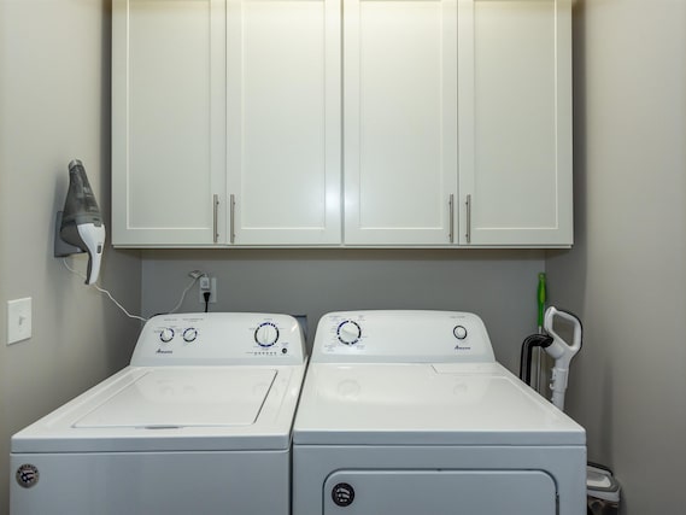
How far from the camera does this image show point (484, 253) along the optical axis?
1859 mm

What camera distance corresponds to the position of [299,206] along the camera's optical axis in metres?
1.49

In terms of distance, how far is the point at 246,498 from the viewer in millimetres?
862

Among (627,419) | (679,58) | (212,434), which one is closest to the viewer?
(212,434)

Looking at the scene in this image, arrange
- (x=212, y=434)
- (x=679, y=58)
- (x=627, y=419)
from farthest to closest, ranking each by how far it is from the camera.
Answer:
(x=627, y=419) → (x=679, y=58) → (x=212, y=434)

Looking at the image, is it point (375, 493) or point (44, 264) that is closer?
point (375, 493)

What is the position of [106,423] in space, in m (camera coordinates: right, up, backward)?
(-0.56, -0.39, -0.94)

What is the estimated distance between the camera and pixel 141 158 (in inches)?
58.3

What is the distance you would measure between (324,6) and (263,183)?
2.29ft

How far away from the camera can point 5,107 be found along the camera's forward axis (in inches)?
40.8

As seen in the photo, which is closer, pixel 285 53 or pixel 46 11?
pixel 46 11

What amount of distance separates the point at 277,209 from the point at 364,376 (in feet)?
2.26

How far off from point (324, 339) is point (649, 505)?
1.12 metres

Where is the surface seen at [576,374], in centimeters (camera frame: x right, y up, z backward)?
(96, -48, -160)

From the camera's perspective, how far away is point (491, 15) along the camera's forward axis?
1469 mm

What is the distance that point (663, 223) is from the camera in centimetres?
112

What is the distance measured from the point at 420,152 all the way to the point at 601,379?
41.8 inches

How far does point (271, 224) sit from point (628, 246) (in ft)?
4.02

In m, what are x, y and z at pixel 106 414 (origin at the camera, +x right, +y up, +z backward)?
(-0.60, -0.40, -1.00)

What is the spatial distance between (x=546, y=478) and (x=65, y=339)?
1442 mm

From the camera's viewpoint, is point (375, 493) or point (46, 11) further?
point (46, 11)

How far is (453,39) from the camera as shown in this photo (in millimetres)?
1464

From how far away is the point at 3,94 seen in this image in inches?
40.5
